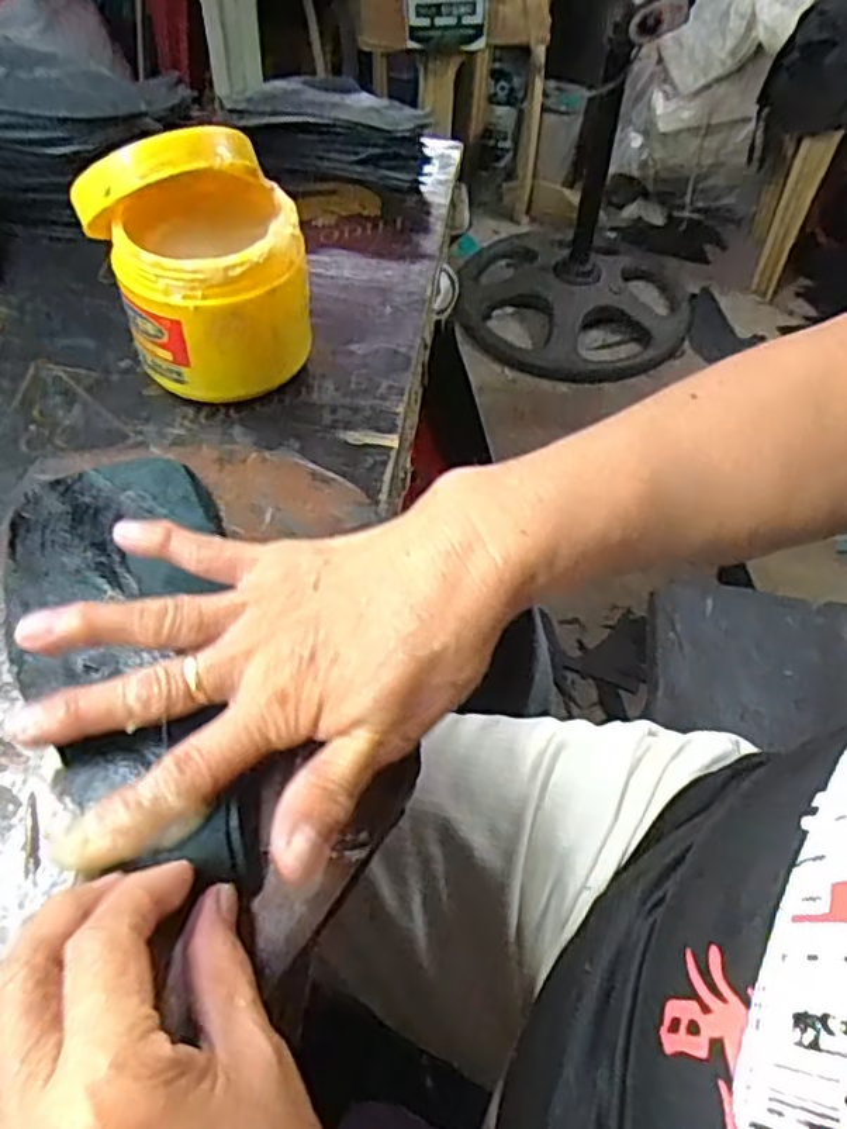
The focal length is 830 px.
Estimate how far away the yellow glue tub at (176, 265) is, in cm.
41.3
